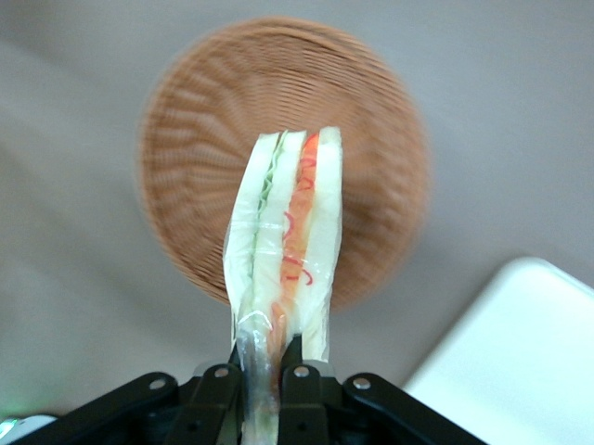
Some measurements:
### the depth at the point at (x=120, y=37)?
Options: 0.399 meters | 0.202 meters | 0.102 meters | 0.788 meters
0.399 meters

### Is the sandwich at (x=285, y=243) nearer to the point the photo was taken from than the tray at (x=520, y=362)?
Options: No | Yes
Yes

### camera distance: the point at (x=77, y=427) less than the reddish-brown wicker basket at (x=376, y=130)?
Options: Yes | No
Yes

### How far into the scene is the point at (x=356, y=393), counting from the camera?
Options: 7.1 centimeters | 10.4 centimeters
10.4 centimeters

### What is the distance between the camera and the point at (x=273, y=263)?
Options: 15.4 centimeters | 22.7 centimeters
15.4 centimeters

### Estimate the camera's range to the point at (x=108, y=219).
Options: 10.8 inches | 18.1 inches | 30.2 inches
18.1 inches

